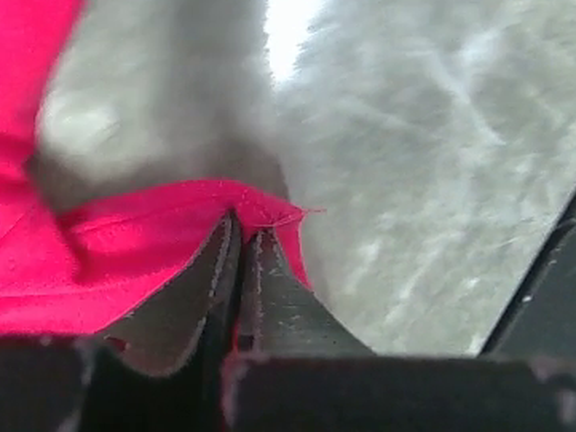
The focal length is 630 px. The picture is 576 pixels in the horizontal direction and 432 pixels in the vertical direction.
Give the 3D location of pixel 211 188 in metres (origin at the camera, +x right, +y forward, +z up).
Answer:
(-0.020, 0.160, 0.007)

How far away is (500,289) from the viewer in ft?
0.66

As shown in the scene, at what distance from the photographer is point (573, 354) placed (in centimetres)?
22.0

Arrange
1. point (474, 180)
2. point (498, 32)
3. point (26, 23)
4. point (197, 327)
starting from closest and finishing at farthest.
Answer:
1. point (197, 327)
2. point (26, 23)
3. point (498, 32)
4. point (474, 180)

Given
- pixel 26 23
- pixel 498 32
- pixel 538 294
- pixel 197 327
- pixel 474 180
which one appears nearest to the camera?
pixel 197 327

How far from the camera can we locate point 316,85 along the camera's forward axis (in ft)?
0.49

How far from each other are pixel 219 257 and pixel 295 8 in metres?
0.06

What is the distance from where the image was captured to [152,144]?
0.15m

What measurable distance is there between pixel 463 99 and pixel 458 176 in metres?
0.02

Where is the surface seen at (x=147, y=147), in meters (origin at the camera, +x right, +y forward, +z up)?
(-0.035, 0.153, 0.017)

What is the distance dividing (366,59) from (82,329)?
0.340 feet

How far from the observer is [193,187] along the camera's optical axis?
16.0cm

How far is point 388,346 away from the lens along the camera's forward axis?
209 mm

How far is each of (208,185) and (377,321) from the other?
75 mm

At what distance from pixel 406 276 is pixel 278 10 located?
0.303 feet

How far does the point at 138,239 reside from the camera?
16.2 cm

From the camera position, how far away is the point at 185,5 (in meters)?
0.13

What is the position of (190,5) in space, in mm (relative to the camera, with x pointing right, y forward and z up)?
(-22, 134, 47)

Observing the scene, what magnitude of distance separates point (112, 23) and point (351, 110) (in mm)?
61

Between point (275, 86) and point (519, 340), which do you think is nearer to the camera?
point (275, 86)

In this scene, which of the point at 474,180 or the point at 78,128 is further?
the point at 474,180

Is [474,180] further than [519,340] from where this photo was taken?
No

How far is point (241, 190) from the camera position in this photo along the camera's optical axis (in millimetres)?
162
